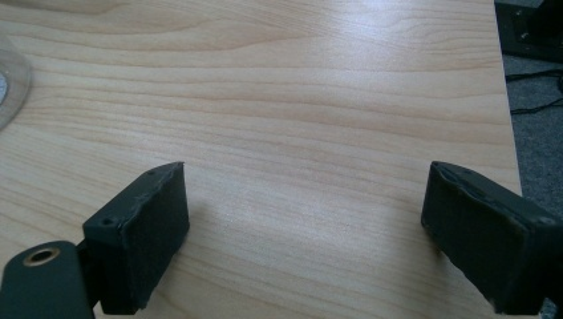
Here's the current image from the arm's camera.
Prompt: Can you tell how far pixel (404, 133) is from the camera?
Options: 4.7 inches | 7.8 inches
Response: 4.7 inches

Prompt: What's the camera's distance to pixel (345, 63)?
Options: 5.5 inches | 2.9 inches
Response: 5.5 inches

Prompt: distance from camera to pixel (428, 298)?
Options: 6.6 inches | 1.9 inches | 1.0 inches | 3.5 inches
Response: 3.5 inches

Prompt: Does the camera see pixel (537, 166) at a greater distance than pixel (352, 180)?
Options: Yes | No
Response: Yes

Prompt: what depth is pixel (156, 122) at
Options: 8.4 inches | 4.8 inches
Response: 4.8 inches

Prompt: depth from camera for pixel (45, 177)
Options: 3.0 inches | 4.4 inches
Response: 4.4 inches

